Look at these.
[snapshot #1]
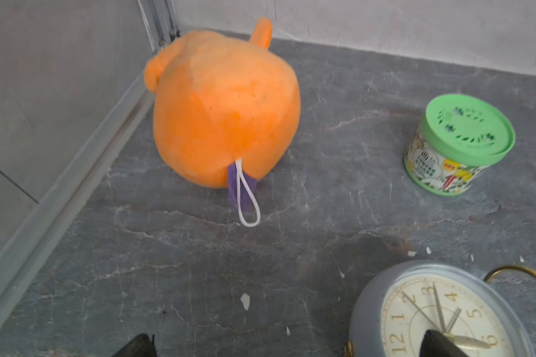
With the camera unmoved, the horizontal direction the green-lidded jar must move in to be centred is left.
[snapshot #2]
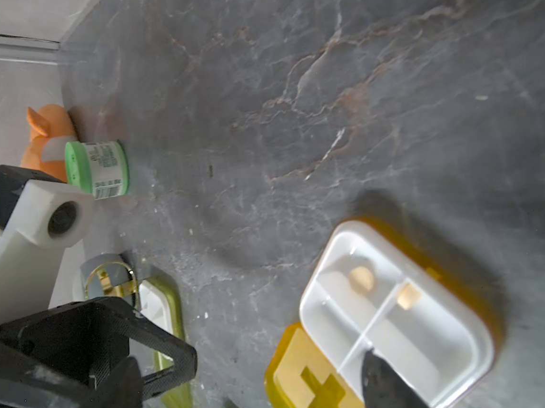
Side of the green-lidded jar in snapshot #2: left.
